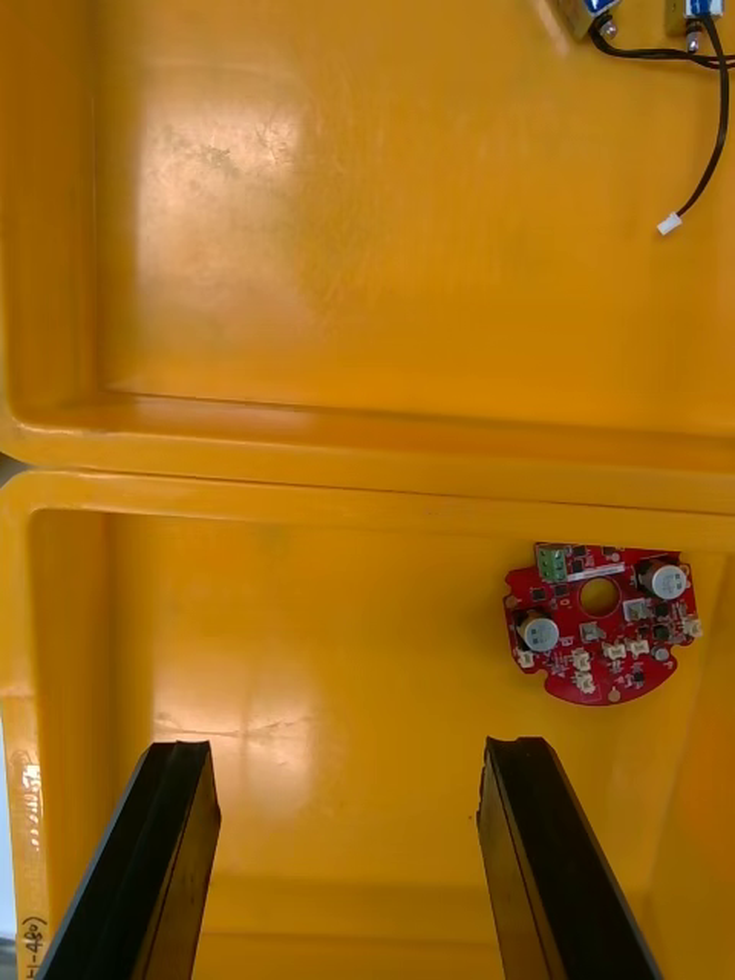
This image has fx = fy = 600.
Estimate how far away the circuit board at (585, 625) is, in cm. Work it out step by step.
Real size: about 9.1 cm
Edge pixels: (508, 621), (700, 631)
Size in pixels = sqrt((700 - 508)^2 + (631 - 621)^2) = 192 px
Depth = focal length * real size / size in pixels = 600 * 9.1 / 192 = 28.4 cm
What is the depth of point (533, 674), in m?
0.291
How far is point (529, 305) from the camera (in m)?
0.264
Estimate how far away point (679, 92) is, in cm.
24.4
